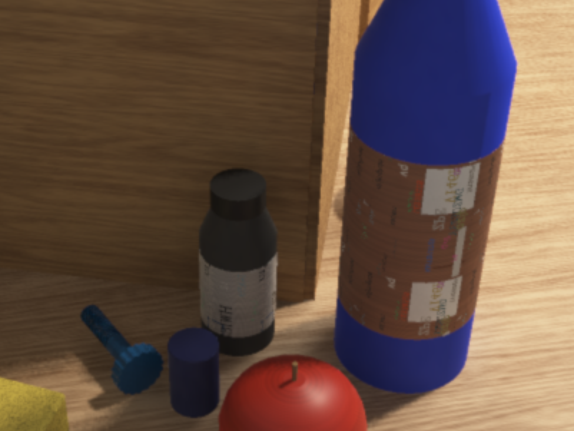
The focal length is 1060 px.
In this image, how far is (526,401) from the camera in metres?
0.582

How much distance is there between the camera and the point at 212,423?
1.842 feet

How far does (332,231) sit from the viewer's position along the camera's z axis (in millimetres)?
698

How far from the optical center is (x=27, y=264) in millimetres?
653

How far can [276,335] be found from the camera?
24.27 inches

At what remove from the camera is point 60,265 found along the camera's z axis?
0.649 metres

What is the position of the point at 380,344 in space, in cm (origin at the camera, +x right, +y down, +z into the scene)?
(4.9, 6.8, 56.7)

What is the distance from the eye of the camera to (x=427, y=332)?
557mm

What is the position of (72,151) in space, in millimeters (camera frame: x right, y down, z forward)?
(-122, -37, 596)

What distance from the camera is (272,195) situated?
0.596 m

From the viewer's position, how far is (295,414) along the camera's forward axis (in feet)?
1.590
